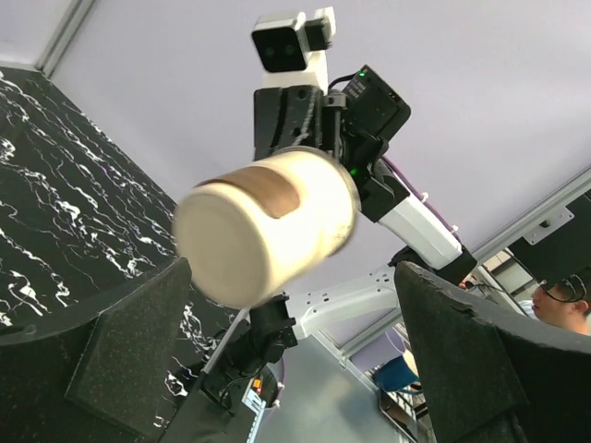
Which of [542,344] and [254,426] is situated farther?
[254,426]

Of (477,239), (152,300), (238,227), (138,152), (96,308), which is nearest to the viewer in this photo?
(96,308)

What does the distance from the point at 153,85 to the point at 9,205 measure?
435mm

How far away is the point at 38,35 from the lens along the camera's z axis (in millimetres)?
796

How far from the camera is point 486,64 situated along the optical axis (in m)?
0.698

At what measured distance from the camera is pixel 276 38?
287mm

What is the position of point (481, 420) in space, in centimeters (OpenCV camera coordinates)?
(4.3, 4.6, 8.3)

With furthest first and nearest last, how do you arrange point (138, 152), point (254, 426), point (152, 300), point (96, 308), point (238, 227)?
point (138, 152)
point (254, 426)
point (238, 227)
point (152, 300)
point (96, 308)

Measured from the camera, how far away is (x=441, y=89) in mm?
726

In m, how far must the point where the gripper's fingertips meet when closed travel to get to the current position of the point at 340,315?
0.457

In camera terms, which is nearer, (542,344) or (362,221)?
(542,344)

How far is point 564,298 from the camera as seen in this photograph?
34.75 inches

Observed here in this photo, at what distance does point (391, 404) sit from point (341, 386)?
0.194 meters

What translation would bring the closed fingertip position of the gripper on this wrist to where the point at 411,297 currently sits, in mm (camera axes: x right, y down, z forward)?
(44, 7, -17)

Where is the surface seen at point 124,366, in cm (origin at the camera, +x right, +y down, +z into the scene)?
(-4.5, 3.7, 9.3)

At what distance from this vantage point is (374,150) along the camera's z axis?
0.381 meters

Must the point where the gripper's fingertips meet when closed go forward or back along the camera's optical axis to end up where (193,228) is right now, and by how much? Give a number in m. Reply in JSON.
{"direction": "forward", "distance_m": 0.022}

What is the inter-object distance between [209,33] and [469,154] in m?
0.618

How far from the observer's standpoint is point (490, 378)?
0.079m

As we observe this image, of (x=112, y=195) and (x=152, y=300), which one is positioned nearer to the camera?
(x=152, y=300)

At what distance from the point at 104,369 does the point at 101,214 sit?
25.59 inches

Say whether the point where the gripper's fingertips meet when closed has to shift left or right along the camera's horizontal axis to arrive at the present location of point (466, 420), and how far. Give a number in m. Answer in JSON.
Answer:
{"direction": "right", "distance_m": 0.045}

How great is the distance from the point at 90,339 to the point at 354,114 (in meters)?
0.322

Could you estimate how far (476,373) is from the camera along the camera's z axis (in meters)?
0.086

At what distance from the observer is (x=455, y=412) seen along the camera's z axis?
0.096 m

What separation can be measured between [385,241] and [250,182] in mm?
737

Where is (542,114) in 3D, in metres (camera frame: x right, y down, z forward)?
(0.491, -0.220, 0.711)
